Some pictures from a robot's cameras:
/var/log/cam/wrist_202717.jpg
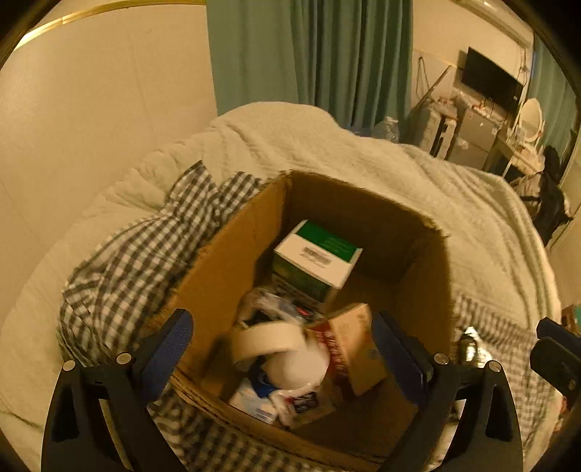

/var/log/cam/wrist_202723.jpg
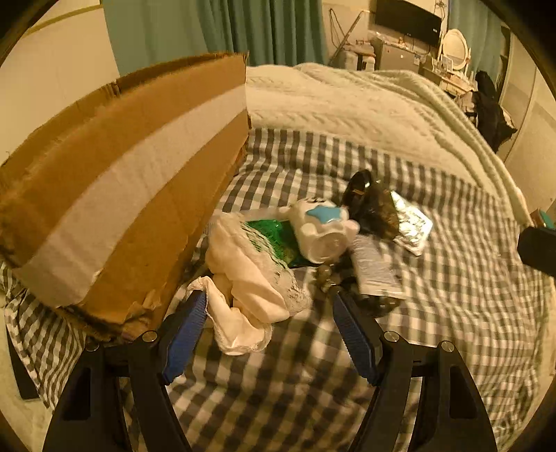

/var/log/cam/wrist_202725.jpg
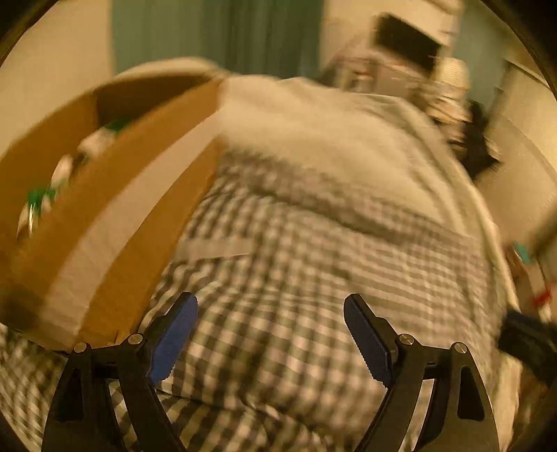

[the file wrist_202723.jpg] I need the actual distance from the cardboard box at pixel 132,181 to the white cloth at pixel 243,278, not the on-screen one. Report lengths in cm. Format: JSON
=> {"answer_cm": 8.1}
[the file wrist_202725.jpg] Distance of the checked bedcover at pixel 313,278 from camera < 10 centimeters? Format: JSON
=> {"answer": false}
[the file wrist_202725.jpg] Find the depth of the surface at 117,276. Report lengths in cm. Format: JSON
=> {"answer_cm": 11.5}
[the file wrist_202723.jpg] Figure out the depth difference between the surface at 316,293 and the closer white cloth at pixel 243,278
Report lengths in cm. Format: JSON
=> {"answer_cm": 2.6}
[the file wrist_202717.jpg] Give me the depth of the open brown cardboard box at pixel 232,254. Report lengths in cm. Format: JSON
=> {"answer_cm": 22.0}
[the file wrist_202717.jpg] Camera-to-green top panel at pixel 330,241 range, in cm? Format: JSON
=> {"answer_cm": 27.1}
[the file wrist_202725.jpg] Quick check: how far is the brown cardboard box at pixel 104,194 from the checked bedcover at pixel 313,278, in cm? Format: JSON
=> {"answer_cm": 20.1}
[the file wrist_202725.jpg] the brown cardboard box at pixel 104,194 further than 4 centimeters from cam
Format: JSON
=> {"answer": true}
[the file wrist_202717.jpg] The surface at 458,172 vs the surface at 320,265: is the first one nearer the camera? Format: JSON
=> {"answer": false}
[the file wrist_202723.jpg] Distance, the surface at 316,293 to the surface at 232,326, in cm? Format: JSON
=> {"answer_cm": 6.5}
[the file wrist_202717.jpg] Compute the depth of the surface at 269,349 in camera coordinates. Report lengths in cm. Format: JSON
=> {"answer_cm": 18.6}
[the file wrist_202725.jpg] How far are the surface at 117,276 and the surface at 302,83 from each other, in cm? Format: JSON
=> {"answer_cm": 67.0}
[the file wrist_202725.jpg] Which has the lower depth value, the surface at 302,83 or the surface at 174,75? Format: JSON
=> {"answer": "surface at 174,75"}
